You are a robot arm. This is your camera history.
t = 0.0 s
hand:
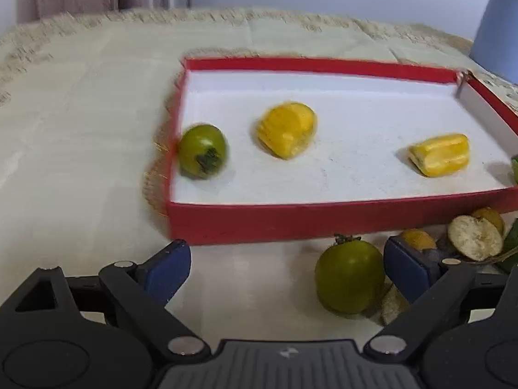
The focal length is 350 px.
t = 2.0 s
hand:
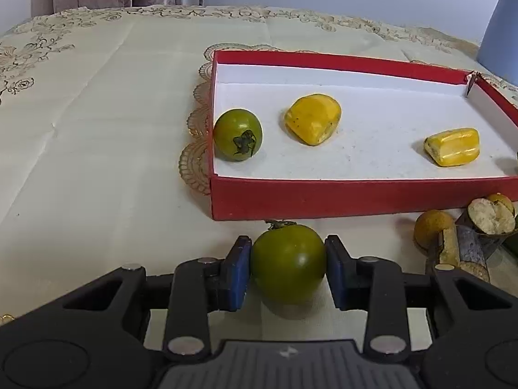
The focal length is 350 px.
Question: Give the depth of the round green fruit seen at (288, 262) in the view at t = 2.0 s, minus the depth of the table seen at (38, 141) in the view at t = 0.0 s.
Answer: -4.0 inches

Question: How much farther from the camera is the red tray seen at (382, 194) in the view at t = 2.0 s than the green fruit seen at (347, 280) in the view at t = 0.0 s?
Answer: 2.1 inches

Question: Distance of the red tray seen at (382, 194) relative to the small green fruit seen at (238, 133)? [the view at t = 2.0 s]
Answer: 3.9 inches

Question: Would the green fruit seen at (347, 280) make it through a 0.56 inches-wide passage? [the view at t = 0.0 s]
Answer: no

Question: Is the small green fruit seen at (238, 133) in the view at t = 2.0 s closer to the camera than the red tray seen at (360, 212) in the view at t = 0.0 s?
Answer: no

